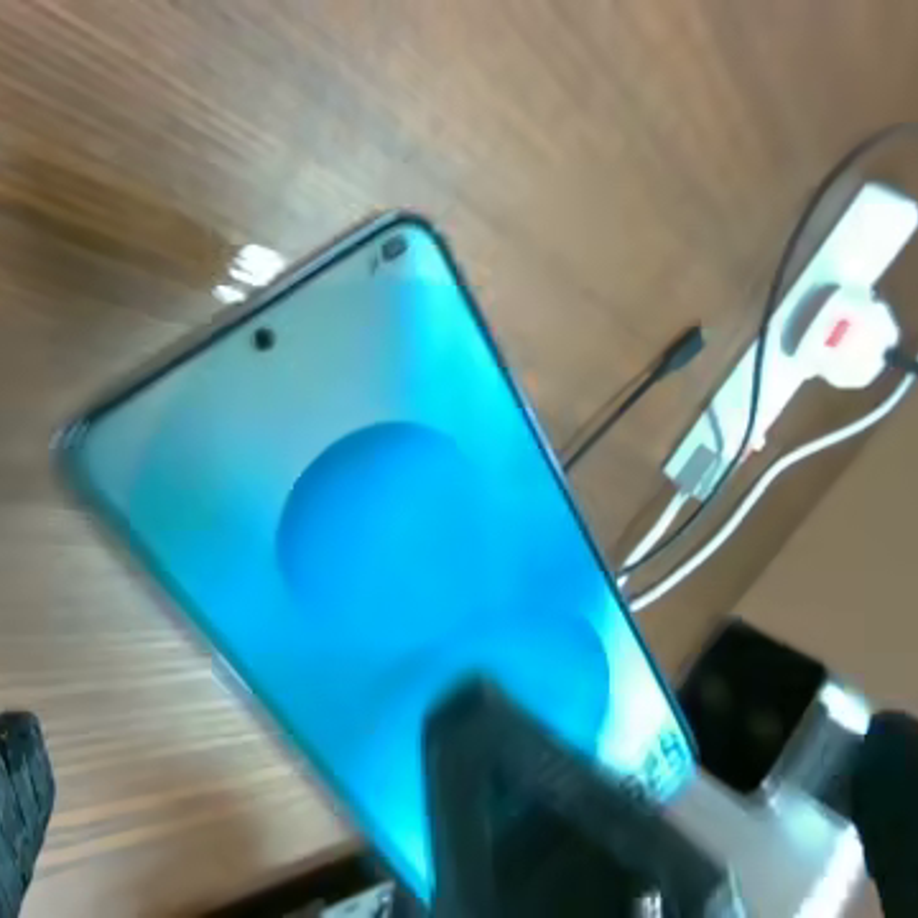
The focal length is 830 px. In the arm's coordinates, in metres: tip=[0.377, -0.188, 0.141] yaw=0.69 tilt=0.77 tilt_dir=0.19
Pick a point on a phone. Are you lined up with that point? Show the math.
Phone: at (317, 473)
Spot straight below the gripper: (227, 494)
Gap right in the image ≈ 0.014 m
Gap up in the image ≈ -0.002 m
Image right, in the arm's axes = (cos(yaw), sin(yaw)) = (cos(0.69), sin(0.69)) = (0.771, 0.637)
Image up, in the arm's axes = (-sin(yaw), cos(yaw)) = (-0.637, 0.771)
Move = gap right × image right + gap up × image up = 0.014 × (0.771, 0.637) + (-0.002) × (-0.637, 0.771) = (0.012, 0.007) m
New position = tip + move = (0.377, -0.188) + (0.012, 0.007) = (0.389, -0.181) m
Length of the move = √(0.012² + 0.007²) = 0.014 m
Lined up (within 0.02 m)? 0.014 < 0.02, so yes
